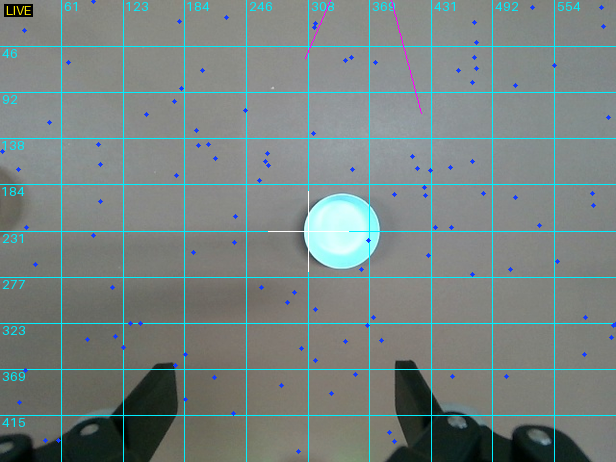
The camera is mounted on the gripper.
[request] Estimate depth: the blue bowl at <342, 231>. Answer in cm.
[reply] 62 cm.
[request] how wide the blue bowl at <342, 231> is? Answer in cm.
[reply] Maybe 12 cm.
